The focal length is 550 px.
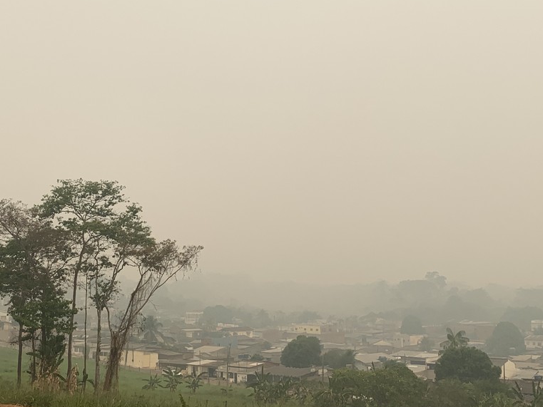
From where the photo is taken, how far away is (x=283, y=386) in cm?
4505

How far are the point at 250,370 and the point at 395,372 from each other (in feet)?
93.7

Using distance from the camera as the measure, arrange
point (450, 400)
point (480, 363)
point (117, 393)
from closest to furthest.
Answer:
point (117, 393) → point (450, 400) → point (480, 363)

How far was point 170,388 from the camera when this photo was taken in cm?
4980

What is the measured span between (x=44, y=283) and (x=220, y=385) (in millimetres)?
36377

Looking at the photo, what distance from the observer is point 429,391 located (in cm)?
4329

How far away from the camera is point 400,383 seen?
4154 centimetres

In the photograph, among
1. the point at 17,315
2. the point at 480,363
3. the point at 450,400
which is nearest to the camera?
the point at 17,315

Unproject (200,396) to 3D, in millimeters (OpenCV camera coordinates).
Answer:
(-5276, 14447, 40821)

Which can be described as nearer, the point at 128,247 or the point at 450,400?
the point at 128,247

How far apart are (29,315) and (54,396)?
13.4 meters

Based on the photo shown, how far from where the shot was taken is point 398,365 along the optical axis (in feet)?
153

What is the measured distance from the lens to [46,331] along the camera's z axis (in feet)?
81.1

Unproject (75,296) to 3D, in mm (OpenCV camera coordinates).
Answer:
(-10161, 4847, 28335)

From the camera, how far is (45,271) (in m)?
27.4

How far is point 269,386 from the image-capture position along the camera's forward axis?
45.1 metres

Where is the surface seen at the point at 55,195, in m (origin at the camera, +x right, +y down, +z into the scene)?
(-10.84, -0.39, 27.47)

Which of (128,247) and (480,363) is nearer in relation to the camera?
(128,247)

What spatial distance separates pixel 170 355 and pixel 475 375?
143 feet

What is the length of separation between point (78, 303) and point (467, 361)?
3568 cm

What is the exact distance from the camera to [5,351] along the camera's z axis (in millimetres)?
63064

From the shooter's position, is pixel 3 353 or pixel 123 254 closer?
pixel 123 254

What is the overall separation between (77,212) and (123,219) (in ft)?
7.62
